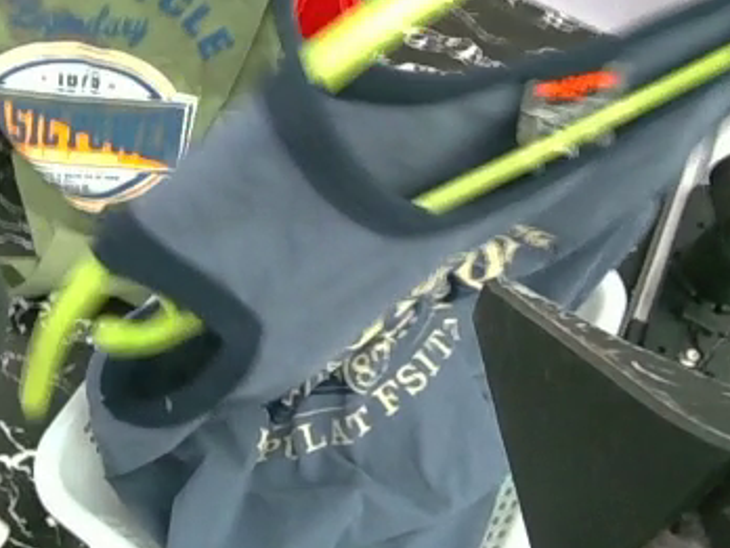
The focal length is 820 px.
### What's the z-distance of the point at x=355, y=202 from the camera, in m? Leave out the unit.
0.25

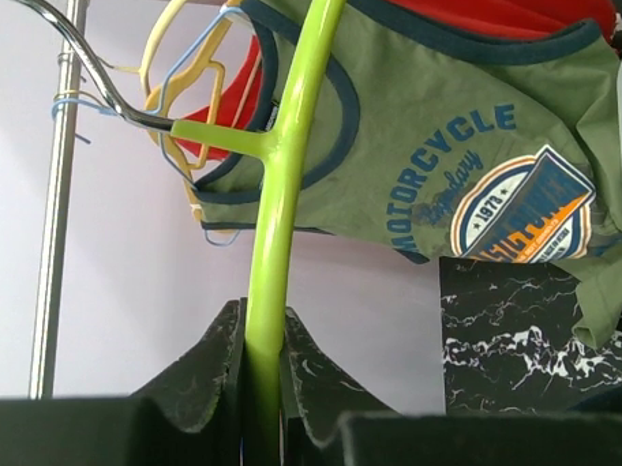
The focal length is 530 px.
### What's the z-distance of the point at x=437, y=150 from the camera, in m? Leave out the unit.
0.53

